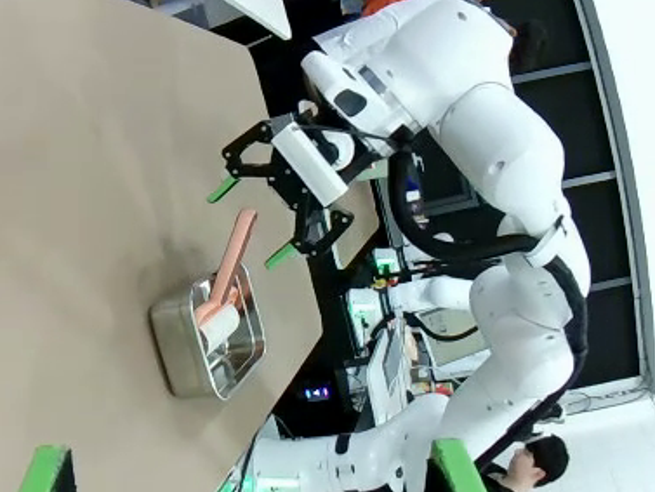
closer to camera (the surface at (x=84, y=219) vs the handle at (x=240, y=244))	the surface at (x=84, y=219)
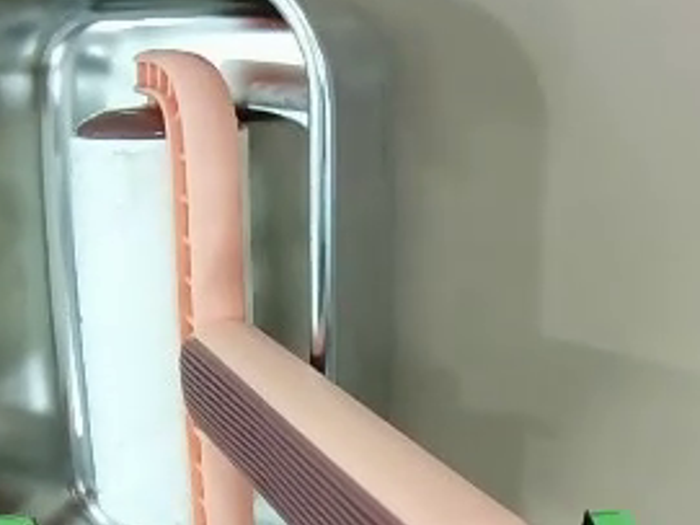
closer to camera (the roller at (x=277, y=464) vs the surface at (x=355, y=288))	the roller at (x=277, y=464)
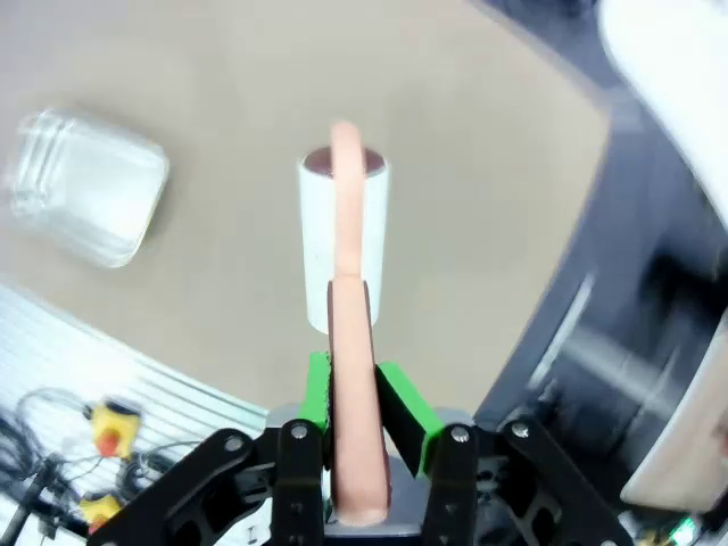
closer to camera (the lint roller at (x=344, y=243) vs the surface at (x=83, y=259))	the lint roller at (x=344, y=243)
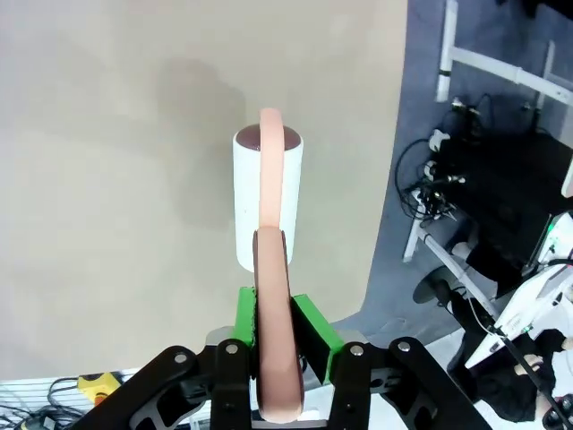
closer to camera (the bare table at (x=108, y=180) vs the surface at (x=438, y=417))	the surface at (x=438, y=417)
